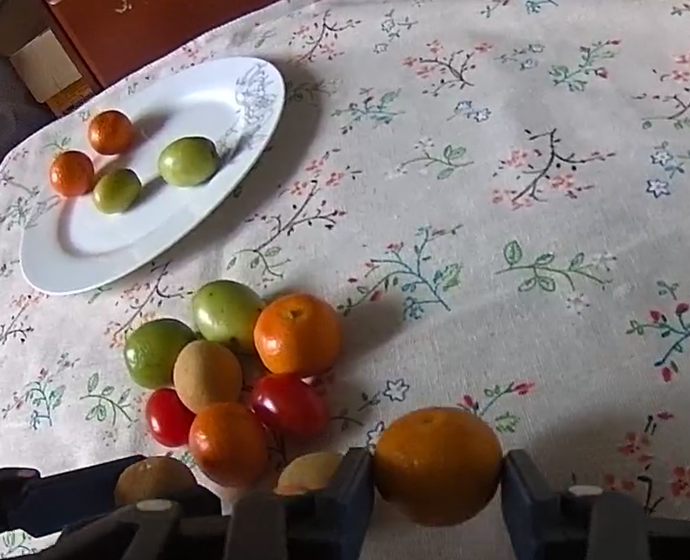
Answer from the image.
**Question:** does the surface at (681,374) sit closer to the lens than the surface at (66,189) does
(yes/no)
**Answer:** Yes

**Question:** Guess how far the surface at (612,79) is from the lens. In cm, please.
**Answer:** 28.6 cm

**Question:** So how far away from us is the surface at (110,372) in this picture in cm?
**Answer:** 28.9 cm

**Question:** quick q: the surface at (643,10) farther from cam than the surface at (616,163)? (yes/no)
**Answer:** Yes

